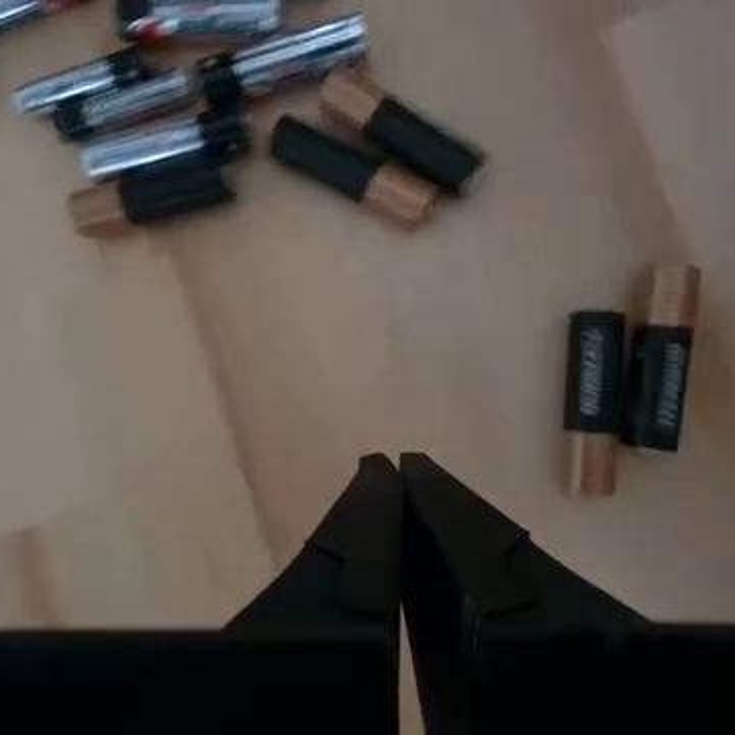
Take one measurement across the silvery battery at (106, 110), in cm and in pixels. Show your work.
Real size ≈ 4.3 cm
Edge pixels: (58, 126), (190, 84)
Size in pixels = sqrt((190 - 58)^2 + (126 - 84)^2) = 139 px
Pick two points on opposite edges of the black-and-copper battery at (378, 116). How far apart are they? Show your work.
Real size ≈ 4.9 cm
Edge pixels: (325, 81), (472, 178)
Size in pixels = sqrt((472 - 325)^2 + (178 - 81)^2) = 176 px
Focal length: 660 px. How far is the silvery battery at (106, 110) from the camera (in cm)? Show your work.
Distance = focal length * real size / size in pixels = 660 * 4.3 / 139 = 20.4 cm
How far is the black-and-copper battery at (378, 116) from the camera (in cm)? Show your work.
Distance = focal length * real size / size in pixels = 660 * 4.9 / 176 = 18.4 cm
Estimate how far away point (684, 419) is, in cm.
17.8
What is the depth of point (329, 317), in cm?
19.3
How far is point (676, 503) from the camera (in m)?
0.178
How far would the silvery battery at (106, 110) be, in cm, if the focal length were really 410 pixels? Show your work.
Distance = focal length * real size / size in pixels = 410 * 4.3 / 139 = 12.7 cm
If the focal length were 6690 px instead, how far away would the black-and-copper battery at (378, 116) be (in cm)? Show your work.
Distance = focal length * real size / size in pixels = 6690 * 4.9 / 176 = 186.3 cm
